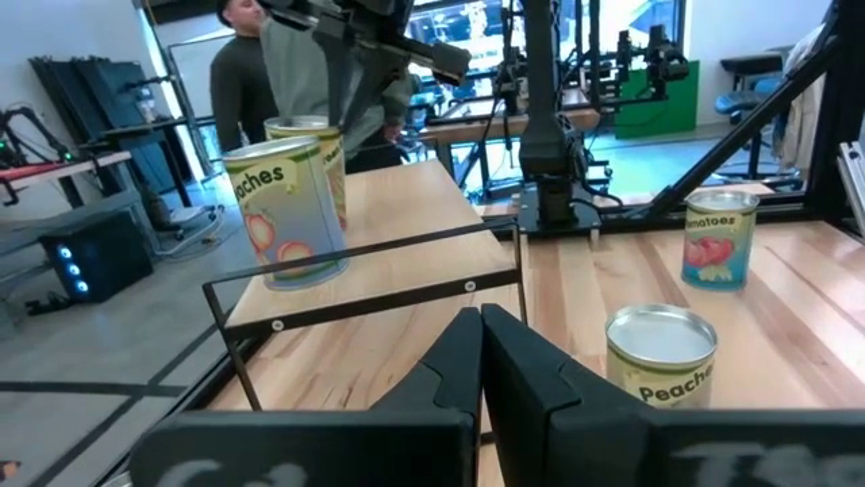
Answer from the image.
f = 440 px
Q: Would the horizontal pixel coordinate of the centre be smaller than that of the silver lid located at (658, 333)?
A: Yes.
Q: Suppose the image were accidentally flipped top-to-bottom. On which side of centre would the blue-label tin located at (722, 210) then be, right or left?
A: Right.
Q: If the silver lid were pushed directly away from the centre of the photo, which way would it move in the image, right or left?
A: Right.
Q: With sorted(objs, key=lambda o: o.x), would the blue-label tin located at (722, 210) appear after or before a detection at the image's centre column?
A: After.
